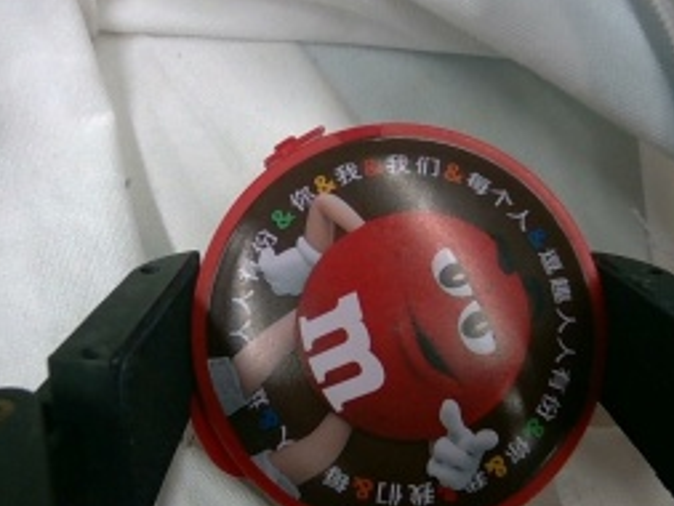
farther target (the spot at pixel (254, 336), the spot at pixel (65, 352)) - the spot at pixel (254, 336)
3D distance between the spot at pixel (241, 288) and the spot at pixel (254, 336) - 0.009 m
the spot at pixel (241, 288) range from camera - 0.079 m
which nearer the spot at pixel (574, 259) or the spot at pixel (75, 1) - the spot at pixel (574, 259)
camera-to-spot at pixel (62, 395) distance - 0.062 m
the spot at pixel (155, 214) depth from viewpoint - 0.159 m
